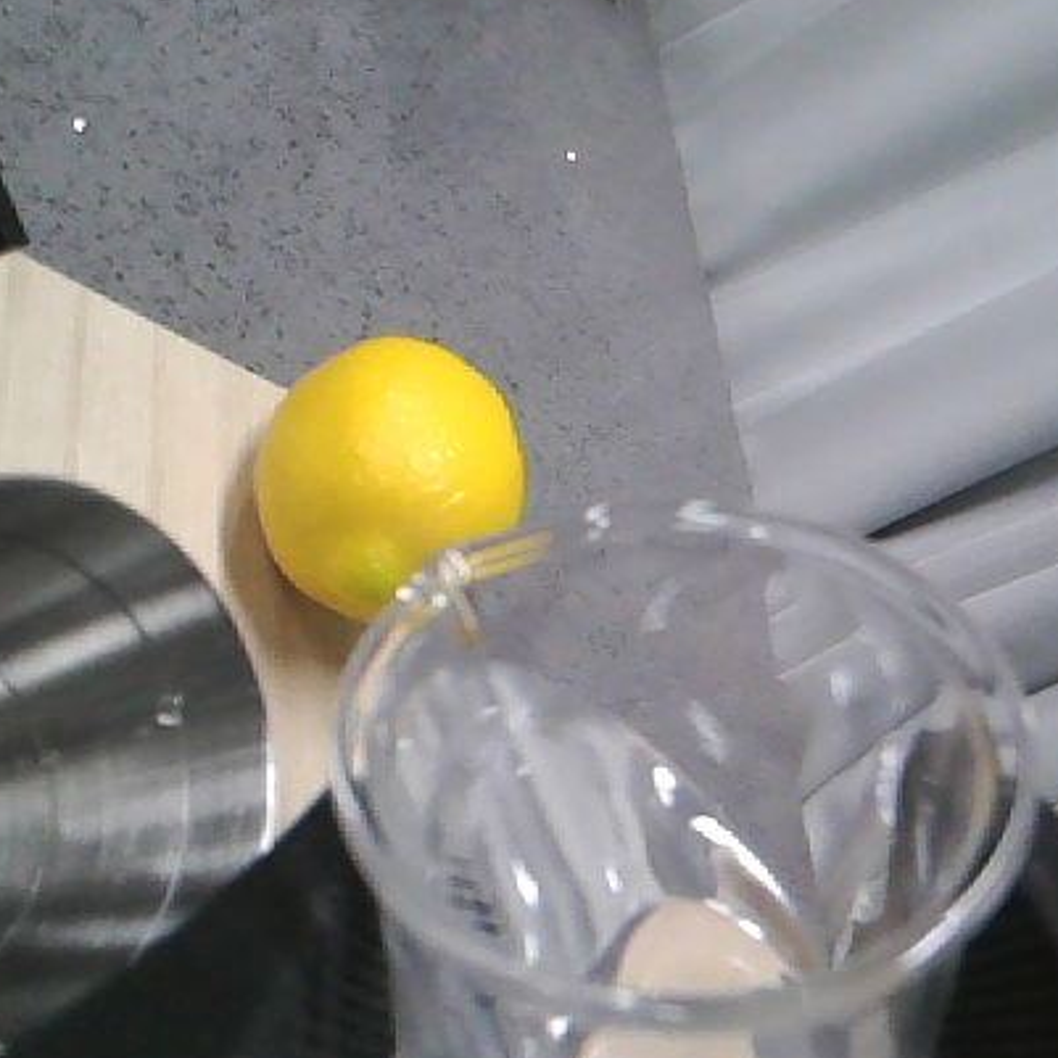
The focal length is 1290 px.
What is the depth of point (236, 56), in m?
0.437
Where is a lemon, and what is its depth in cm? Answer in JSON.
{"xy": [391, 455], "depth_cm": 30.1}
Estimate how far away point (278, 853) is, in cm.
9.1
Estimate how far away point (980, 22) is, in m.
0.712
